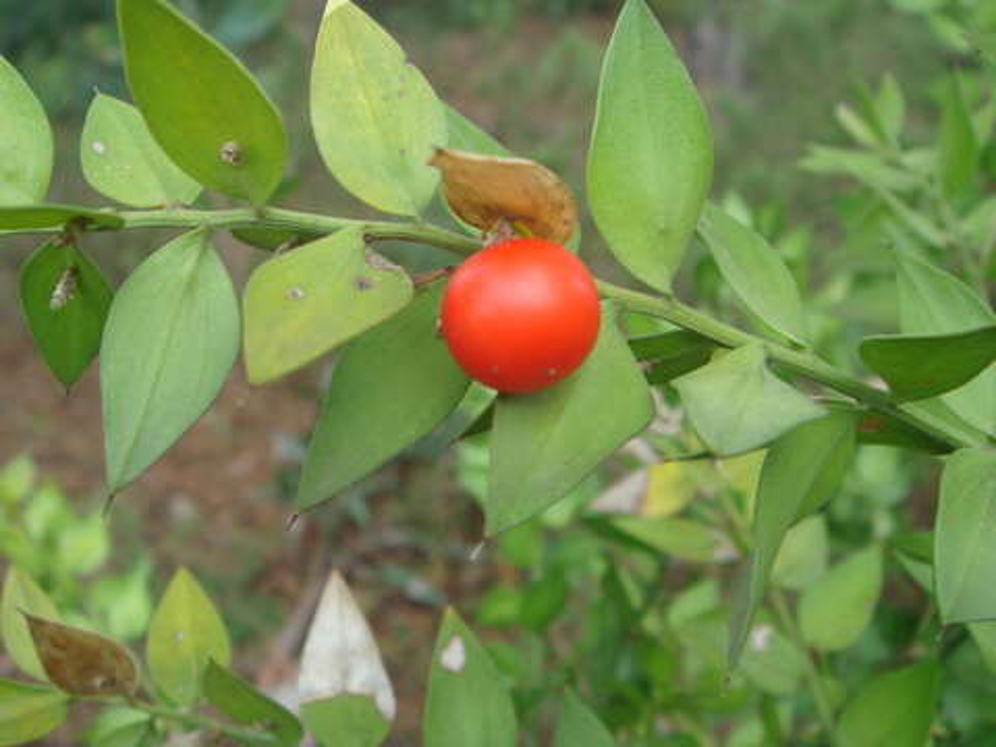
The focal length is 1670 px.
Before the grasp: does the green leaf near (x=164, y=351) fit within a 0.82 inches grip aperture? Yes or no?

Yes

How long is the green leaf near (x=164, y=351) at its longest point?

0.8 inches

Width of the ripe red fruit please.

0.5 inches

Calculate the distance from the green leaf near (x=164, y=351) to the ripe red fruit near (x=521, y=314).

1.1 inches

